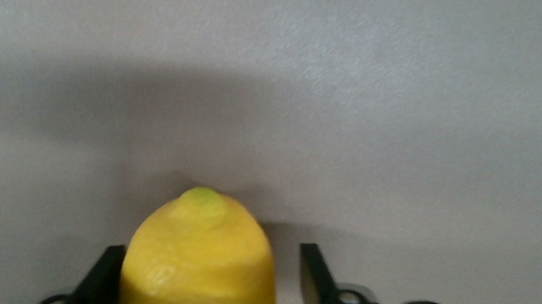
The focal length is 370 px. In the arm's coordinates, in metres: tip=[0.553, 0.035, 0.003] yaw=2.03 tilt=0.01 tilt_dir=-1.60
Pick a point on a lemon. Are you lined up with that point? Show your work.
Lemon: at (197, 275)
Going straight down, the gripper lands at: (213, 257)
Offset right in the image ≈ -0.003 m
Offset up in the image ≈ 0.013 m (as if seen from straight overhead; perspective puts the point's pixel below the landing spot)
Image right, in the arm's axes = (cos(yaw), sin(yaw)) = (cos(2.03), sin(2.03)) = (-0.443, 0.896)
Image up, in the arm's axes = (-sin(yaw), cos(yaw)) = (-0.896, -0.443)
Move = offset right × image right + offset up × image up = -0.003 × (-0.443, 0.896) + 0.013 × (-0.896, -0.443) = (-0.010, -0.008) m
Goal = tip + move = (0.553, 0.035) + (-0.010, -0.008) = (0.543, 0.027) m
Distance to move = √((-0.010)² + (-0.008)²) = 0.013 m
Lined up (within 0.02 m)? 0.013 < 0.02, so yes
